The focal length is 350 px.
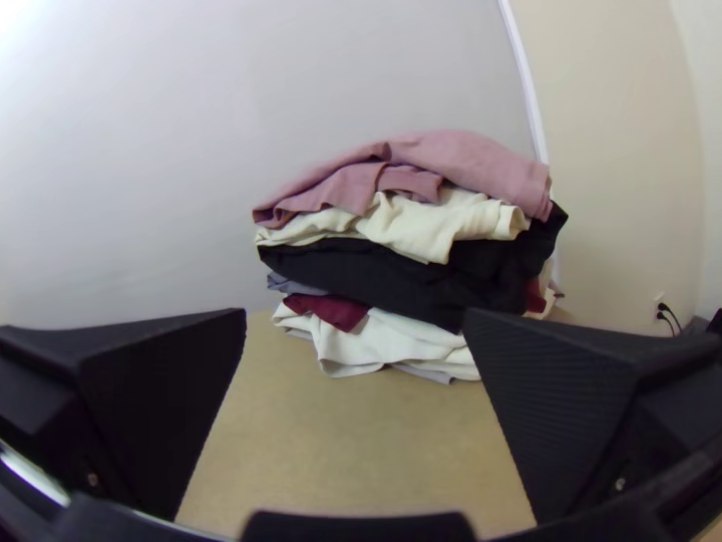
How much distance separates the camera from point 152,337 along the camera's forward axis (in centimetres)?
6.0

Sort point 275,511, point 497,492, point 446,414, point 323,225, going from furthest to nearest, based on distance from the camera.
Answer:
point 323,225 > point 446,414 > point 275,511 > point 497,492

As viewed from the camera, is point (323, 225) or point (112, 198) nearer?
point (323, 225)

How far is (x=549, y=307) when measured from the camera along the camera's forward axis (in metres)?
0.29

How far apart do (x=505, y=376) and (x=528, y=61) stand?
0.75m

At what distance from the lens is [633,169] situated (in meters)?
0.70

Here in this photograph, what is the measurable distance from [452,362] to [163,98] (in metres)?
0.64

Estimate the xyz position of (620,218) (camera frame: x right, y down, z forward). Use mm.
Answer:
(697, -118, 726)

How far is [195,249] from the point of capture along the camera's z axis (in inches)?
23.91

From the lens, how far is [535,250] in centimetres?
24.7

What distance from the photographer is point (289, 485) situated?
0.22 m

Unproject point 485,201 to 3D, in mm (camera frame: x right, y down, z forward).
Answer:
(92, -50, 239)

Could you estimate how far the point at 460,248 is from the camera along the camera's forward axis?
0.801 ft

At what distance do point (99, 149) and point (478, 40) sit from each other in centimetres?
81.5

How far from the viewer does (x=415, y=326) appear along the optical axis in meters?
0.30

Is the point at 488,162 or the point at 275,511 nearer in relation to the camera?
the point at 275,511

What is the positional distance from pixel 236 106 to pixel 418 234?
477mm

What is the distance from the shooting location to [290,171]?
595mm

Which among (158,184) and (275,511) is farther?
(158,184)

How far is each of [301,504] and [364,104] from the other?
0.60m

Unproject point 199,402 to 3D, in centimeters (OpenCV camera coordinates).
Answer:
(-4.1, 3.5, 7.7)

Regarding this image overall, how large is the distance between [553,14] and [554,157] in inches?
14.10

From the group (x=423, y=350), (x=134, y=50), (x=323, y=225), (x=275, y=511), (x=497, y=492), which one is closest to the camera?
(x=497, y=492)
